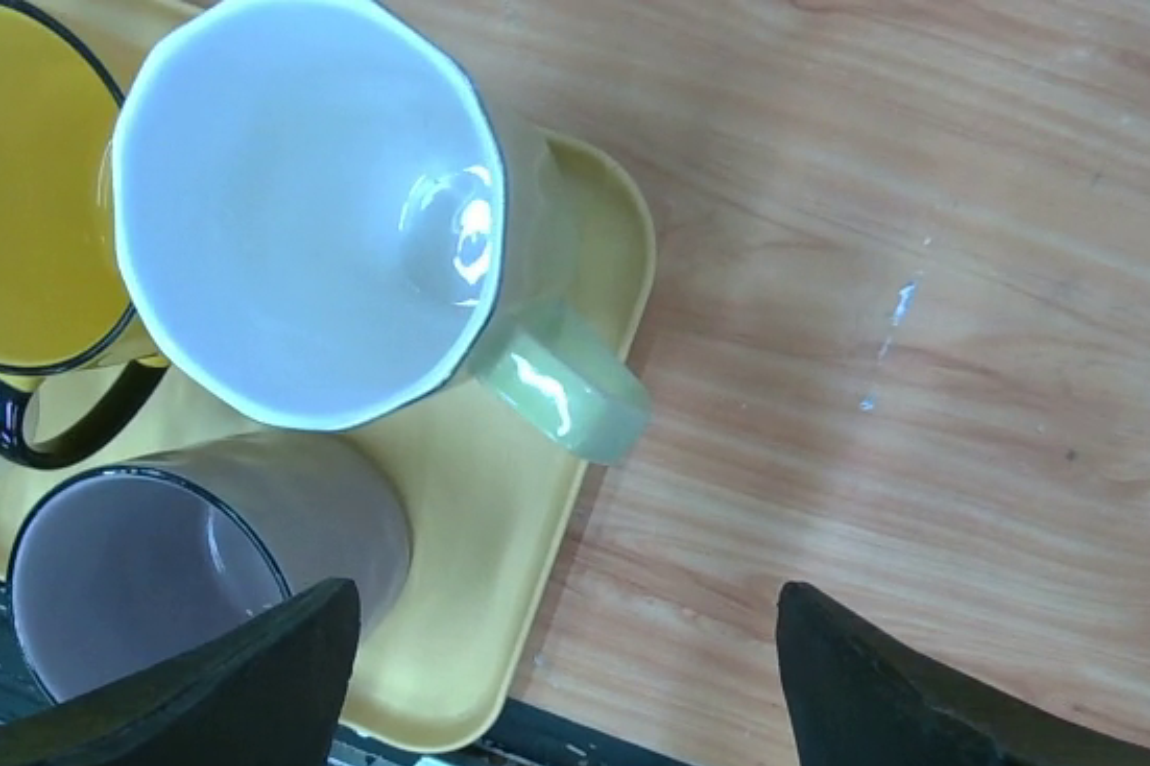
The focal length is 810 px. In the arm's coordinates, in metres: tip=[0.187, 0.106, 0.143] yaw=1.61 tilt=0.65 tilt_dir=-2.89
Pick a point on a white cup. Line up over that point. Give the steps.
White cup: pixel (149, 554)
Going straight down, the gripper lands at: (641, 464)
Gap right in the image: about -0.161 m
Gap up in the image: about -0.028 m
Image right, in the arm's axes = (cos(yaw), sin(yaw)) = (cos(1.61), sin(1.61)) = (-0.039, 0.999)
Image up, in the arm's axes = (-sin(yaw), cos(yaw)) = (-0.999, -0.039)
Move = gap right * image right + gap up * image up = -0.161 * (-0.039, 0.999) + (-0.028) * (-0.999, -0.039) = (0.034, -0.160) m
Target = tip + move = (0.187, 0.106) + (0.034, -0.160) = (0.221, -0.054) m
Length of the move = sqrt(0.034^2 + (-0.160)^2) = 0.164 m
Already lined up (within 0.02 m)? 0.164 >= 0.02, so no
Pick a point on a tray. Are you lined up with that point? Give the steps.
Tray: pixel (487, 489)
Going straight down, the gripper lands at: (641, 464)
Gap right in the image: about -0.054 m
Gap up in the image: about -0.010 m
Image right, in the arm's axes = (cos(yaw), sin(yaw)) = (cos(1.61), sin(1.61)) = (-0.039, 0.999)
Image up, in the arm's axes = (-sin(yaw), cos(yaw)) = (-0.999, -0.039)
Move = gap right * image right + gap up * image up = -0.054 * (-0.039, 0.999) + (-0.010) * (-0.999, -0.039) = (0.012, -0.054) m
Target = tip + move = (0.187, 0.106) + (0.012, -0.054) = (0.199, 0.052) m
Length of the move = sqrt(0.012^2 + (-0.054)^2) = 0.055 m
Lined up (within 0.02 m)? 0.055 >= 0.02, so no
